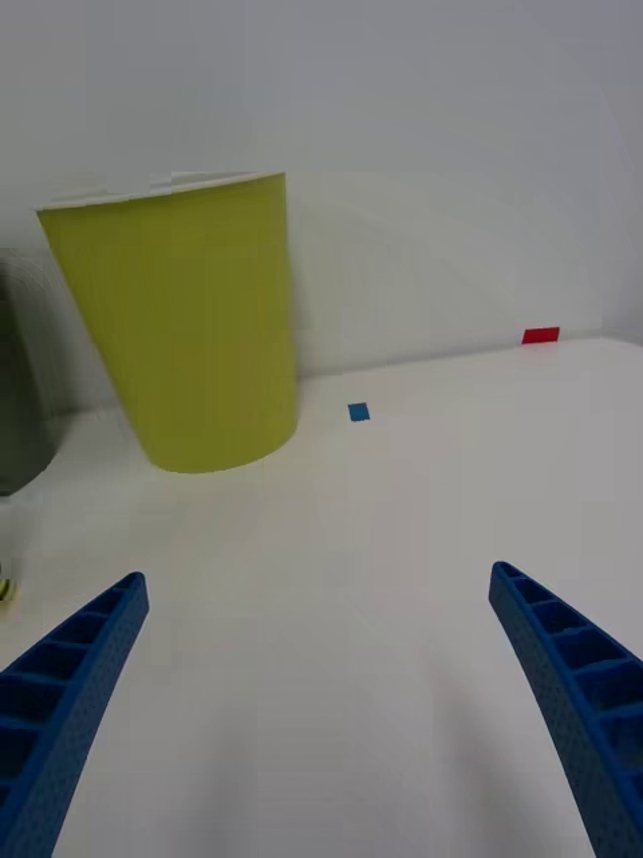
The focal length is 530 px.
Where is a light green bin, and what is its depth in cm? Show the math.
Position in the image: (186, 334)
Edges: (91, 336), (293, 318)
Span in the image = sqrt((293 - 91)**2 + (336 - 318)**2) = 203 px
Actual span ~ 16.8 cm
Depth = focal length * actual span / span in the image = 530 * 16.8 / 203 = 43.9 cm
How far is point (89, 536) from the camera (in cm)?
40.6
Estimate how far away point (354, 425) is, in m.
0.510
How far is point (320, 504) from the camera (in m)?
0.409
